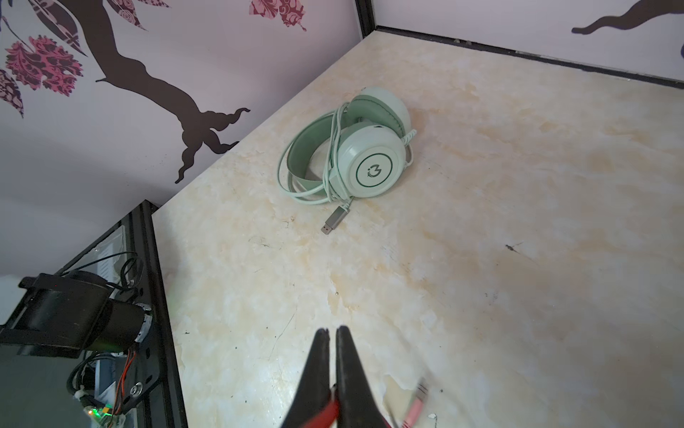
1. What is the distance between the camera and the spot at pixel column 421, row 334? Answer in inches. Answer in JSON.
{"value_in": 10.1}
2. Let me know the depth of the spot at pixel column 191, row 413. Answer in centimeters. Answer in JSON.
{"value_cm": 29.4}
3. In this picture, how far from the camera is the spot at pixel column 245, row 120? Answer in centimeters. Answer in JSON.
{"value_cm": 63.2}
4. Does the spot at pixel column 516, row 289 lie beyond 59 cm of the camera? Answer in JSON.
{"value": false}
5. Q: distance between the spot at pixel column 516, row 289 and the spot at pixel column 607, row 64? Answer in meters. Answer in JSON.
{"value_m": 0.373}
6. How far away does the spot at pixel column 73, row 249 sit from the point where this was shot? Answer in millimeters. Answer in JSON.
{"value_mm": 559}
